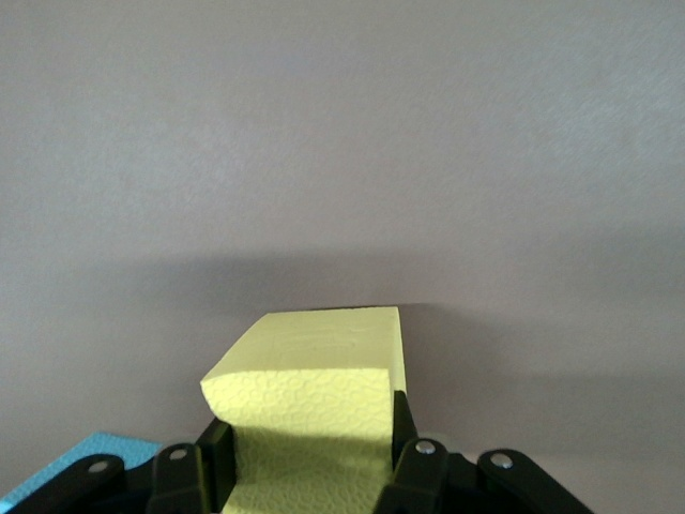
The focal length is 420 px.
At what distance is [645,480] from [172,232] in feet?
0.842

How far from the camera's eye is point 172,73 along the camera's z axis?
0.206 meters

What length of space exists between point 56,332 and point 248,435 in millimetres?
185

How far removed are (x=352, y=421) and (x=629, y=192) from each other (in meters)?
0.148

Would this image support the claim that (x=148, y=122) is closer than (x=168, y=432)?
Yes

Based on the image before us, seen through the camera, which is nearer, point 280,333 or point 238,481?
point 238,481

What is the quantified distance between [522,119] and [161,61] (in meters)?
0.176

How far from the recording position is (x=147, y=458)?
0.227 metres

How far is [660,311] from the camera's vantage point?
0.175 meters

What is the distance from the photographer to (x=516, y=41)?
0.172m

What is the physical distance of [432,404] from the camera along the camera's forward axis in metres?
0.202

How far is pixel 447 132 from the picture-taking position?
0.183 meters

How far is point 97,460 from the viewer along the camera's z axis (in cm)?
10.6

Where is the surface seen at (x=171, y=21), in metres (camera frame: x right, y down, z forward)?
(-0.085, -0.117, 0.202)

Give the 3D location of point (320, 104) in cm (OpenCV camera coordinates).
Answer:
(-1.2, -7.2, 19.3)

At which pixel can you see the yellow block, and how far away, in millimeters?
(310,402), 119 millimeters

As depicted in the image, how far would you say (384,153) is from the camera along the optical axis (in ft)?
0.624

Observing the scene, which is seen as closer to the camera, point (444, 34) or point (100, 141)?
point (444, 34)
